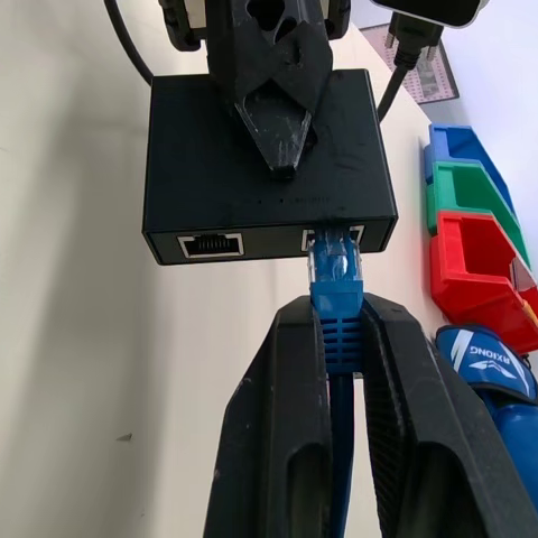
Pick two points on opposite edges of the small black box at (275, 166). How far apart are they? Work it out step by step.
True span ≈ 6.0 cm
Endpoints: (147, 171), (386, 162)
Apparent span = √((386 − 147)² + (171 − 162)²) = 239 px
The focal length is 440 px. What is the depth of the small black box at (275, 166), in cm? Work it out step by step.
Distance from the camera = focal length × true span / apparent span = 440 × 6.0 / 239 = 11.0 cm
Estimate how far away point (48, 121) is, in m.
0.200
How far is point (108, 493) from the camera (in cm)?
16.0
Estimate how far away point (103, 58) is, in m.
0.239
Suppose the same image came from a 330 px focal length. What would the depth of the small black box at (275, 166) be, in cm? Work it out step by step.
Distance from the camera = focal length × true span / apparent span = 330 × 6.0 / 239 = 8.3 cm
